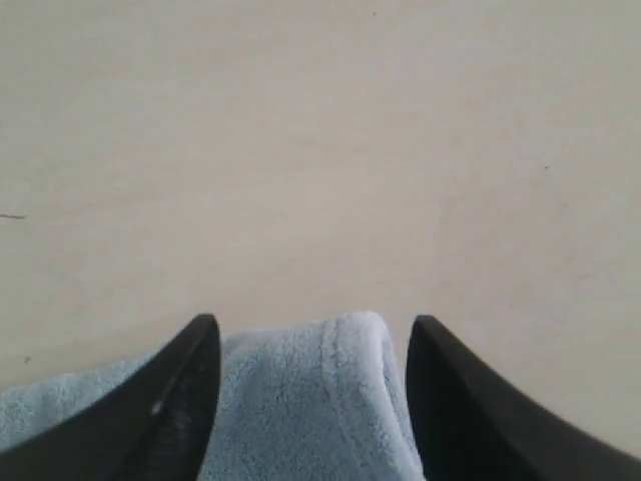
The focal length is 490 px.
Compute the distance along the gripper's forward axis from the finger tips to the towel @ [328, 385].
4 cm.
wrist cam: the towel above or below the jaws' center line, how far
Down: 5 cm.
